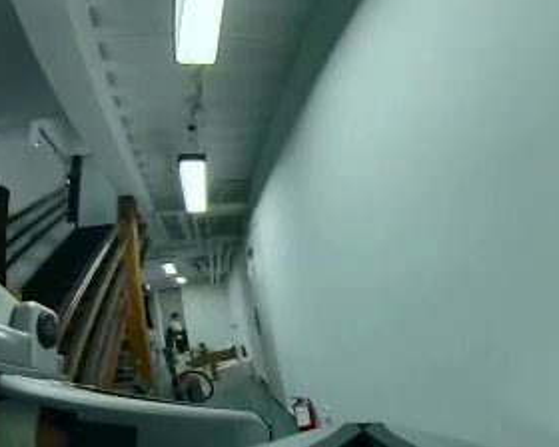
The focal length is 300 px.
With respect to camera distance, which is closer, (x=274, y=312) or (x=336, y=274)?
(x=336, y=274)

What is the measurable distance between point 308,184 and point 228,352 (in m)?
3.360

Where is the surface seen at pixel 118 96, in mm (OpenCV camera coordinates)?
(-1065, -835, 1968)

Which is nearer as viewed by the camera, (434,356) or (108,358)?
(434,356)

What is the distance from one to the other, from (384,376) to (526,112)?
2.983ft

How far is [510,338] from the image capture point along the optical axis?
0.446m

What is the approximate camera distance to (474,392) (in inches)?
20.66

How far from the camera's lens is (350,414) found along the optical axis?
120.5 cm

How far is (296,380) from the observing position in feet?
6.865

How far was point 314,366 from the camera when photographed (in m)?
1.660

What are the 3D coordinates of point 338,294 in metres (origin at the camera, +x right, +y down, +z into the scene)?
(0.248, 0.305, 1.267)

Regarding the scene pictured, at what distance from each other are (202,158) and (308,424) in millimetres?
1984

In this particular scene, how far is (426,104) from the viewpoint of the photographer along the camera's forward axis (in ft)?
2.293

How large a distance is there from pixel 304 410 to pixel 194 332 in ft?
8.993

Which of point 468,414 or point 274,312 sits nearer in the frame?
point 468,414

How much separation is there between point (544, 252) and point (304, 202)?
4.275ft

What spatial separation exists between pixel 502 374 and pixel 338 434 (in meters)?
0.616

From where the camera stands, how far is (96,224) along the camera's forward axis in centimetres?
430.0

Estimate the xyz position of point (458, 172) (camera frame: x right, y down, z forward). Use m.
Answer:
(0.388, -0.129, 0.601)

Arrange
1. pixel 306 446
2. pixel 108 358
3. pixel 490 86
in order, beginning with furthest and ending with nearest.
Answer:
pixel 108 358 > pixel 490 86 > pixel 306 446

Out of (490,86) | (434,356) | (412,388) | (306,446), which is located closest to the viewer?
(306,446)

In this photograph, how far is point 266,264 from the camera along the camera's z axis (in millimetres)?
2745

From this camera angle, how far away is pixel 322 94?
136.3cm
